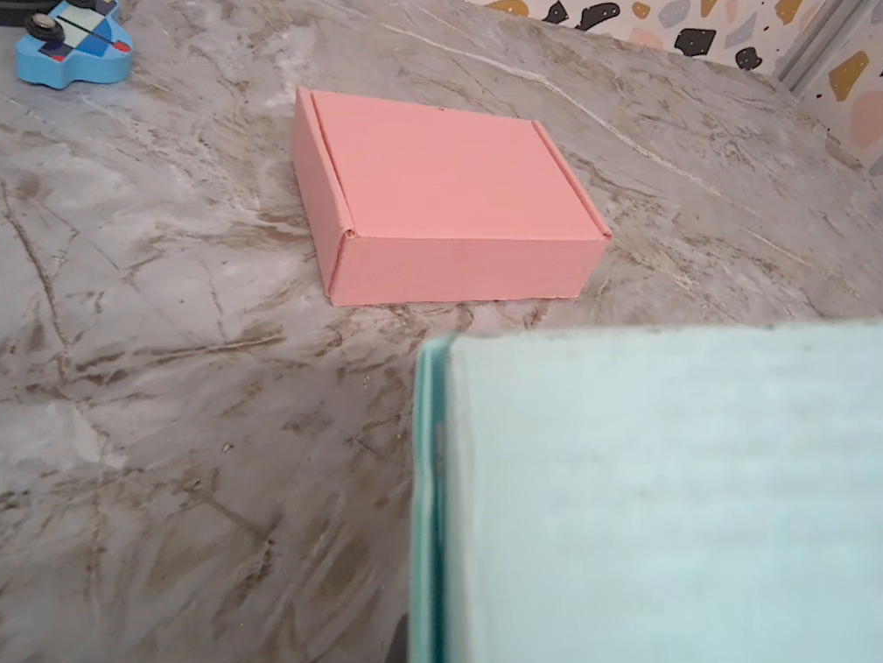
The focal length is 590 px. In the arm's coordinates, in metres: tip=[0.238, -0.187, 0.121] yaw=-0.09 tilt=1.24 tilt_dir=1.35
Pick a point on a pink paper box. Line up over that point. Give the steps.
Pink paper box: pixel (445, 201)
Where the gripper would land: (438, 657)
Gap right in the picture ≈ 0.029 m
Gap up in the picture ≈ 0.207 m
Picture right, in the arm's axes = (cos(yaw), sin(yaw)) = (cos(-0.09), sin(-0.09)) = (0.996, -0.090)
Picture up, in the arm's axes = (-sin(yaw), cos(yaw)) = (0.090, 0.996)
Move = gap right × picture right + gap up × picture up = 0.029 × (0.996, -0.090) + 0.207 × (0.090, 0.996) = (0.048, 0.204) m
Target = tip + move = (0.238, -0.187) + (0.048, 0.204) = (0.286, 0.017) m
Distance to move = √(0.048² + 0.204²) = 0.210 m
Lined up before the move (within 0.02 m)? 0.210 ≥ 0.02, so no
